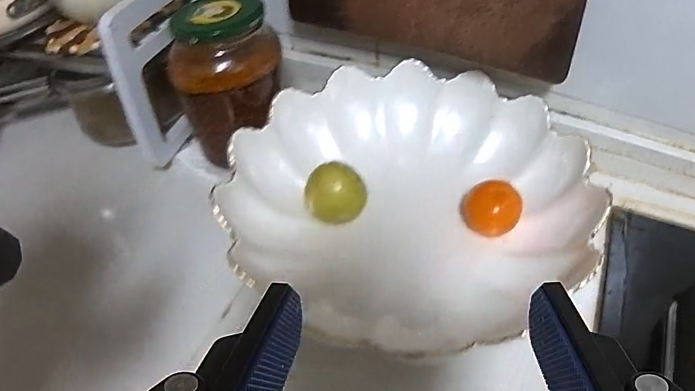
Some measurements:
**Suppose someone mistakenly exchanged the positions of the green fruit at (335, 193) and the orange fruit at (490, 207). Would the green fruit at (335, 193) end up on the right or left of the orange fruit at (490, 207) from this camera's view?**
right

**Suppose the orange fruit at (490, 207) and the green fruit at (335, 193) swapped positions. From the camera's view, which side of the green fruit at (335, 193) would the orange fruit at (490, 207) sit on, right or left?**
left

